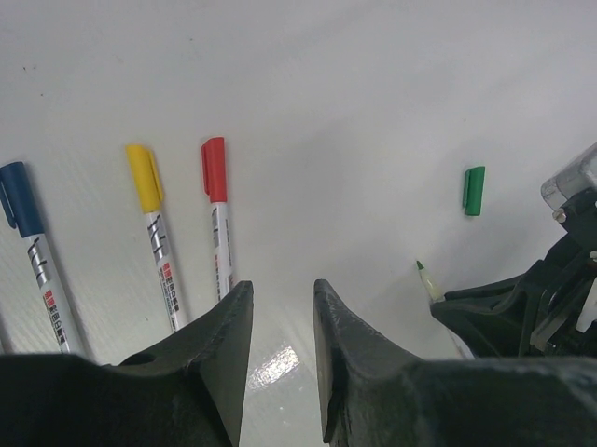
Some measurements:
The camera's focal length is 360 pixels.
The yellow cap at column 142, row 160 must be brought in line with the gripper. Does it move left or right in the image? right
Please indicate whether the red cap at column 212, row 151 is to the right or left of the gripper jaws in the image. left
Name the horizontal direction in the image that the pen barrel at column 62, row 323 should be moved to align with the gripper. right
